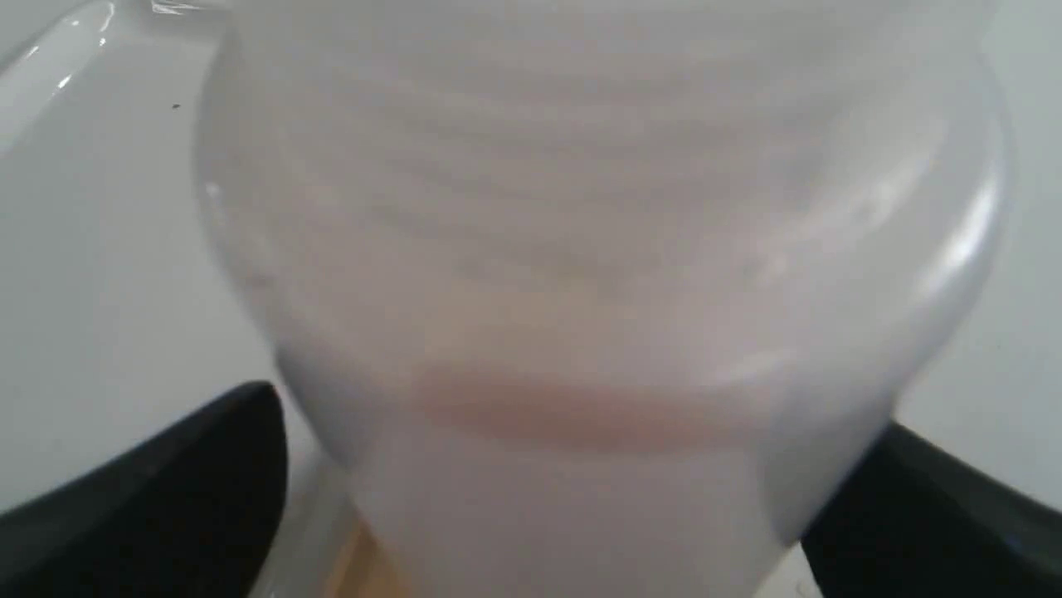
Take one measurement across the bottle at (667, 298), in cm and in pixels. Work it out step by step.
Real size ~ 22.4 cm
Opposite edges: (244, 298), (972, 298)
Size in the image = 972 - 244 = 728 px
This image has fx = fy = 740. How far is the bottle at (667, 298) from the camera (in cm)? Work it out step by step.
Depth = focal length * real size / size in the image = 740 * 22.4 / 728 = 22.8 cm
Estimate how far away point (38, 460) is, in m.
0.192
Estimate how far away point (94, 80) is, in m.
0.282
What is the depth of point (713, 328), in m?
0.221
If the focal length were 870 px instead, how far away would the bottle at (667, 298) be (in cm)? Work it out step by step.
Depth = focal length * real size / size in the image = 870 * 22.4 / 728 = 26.8 cm
